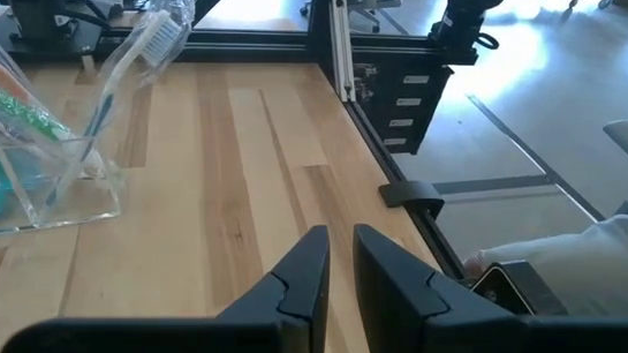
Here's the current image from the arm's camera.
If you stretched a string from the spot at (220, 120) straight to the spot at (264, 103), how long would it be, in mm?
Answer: Just about 65 millimetres.
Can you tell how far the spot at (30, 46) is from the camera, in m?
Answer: The depth is 0.437 metres.
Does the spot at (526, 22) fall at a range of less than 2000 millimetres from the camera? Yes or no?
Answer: no
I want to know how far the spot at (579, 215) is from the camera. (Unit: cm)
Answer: The depth is 168.0 centimetres.
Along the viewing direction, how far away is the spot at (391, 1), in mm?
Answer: Around 2208 millimetres.
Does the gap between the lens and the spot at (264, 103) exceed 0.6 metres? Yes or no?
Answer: no
